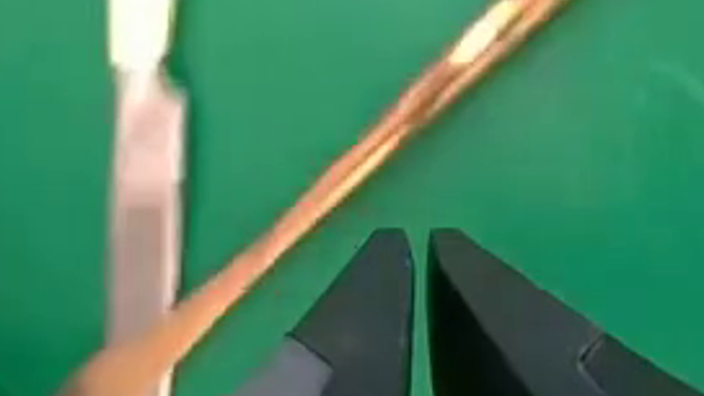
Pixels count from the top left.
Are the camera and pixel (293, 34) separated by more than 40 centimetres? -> no
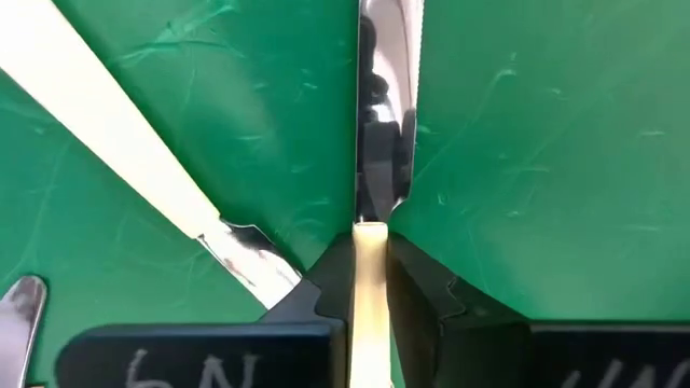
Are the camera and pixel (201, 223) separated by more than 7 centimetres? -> yes
